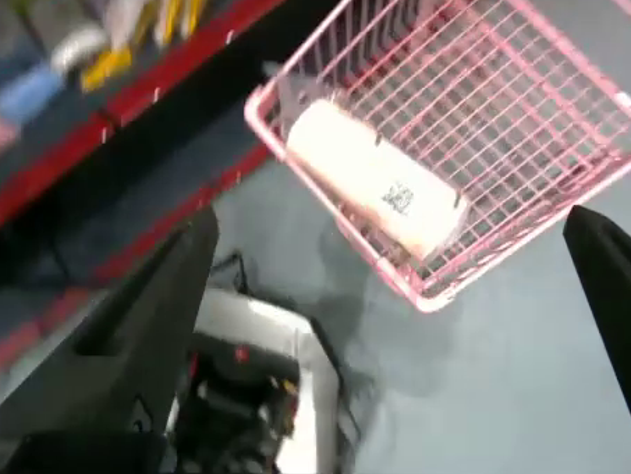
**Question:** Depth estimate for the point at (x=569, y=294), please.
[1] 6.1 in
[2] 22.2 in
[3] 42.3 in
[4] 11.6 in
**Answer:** [3] 42.3 in

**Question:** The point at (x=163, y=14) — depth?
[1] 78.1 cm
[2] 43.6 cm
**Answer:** [1] 78.1 cm

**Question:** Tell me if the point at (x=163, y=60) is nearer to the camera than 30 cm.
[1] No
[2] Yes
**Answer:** [1] No

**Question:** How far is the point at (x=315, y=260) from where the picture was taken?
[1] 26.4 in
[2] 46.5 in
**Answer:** [2] 46.5 in

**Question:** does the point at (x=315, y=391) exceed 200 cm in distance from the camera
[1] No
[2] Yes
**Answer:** [1] No

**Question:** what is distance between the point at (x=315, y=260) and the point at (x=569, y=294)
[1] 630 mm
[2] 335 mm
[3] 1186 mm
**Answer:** [1] 630 mm

